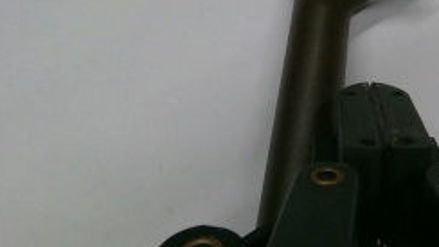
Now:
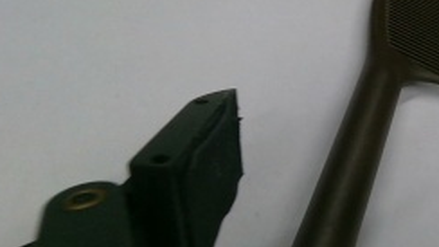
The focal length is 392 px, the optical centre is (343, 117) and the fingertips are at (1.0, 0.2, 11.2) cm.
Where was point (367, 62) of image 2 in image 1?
out of view
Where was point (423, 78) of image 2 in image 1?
out of view
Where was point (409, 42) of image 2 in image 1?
out of view
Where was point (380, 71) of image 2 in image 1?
[316, 5]
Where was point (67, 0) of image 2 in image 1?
out of view
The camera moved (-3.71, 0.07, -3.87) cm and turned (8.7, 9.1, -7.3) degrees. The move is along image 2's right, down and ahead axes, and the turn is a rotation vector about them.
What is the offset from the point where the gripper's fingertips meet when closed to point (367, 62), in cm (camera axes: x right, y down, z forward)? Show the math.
Match in image 1: out of view, so can't triangulate
Estimated depth ≈ 17.2 cm
Right of the camera = (x - centre x) * depth / focal length = (367 - 343) * 17.2 / 392 = 1.1 cm
Down from the camera = (y - centre y) * depth / focal length = (62 - 117) * 17.2 / 392 = -2.4 cm
Offset = (right, down, depth) - fingertips = (1.1, -2.4, 17.2) - (1.0, 0.2, 11.2) = (0.1, -2.6, 6.0) cm
If I closed now, would that point be between the fingertips? no
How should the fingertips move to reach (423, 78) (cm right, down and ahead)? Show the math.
Match in image 1: out of view, so can't triangulate
Estimated depth ≈ 17.8 cm
Right of the camera = (x - centre x) * depth / focal length = (423 - 343) * 17.8 / 392 = 3.6 cm
Down from the camera = (y - centre y) * depth / focal length = (78 - 117) * 17.8 / 392 = -1.8 cm
Offset = (right, down, depth) - fingertips = (3.6, -1.8, 17.8) - (1.0, 0.2, 11.2) = (2.6, -2.0, 6.6) cm
If I closed now, would that point be between the fingertips? no
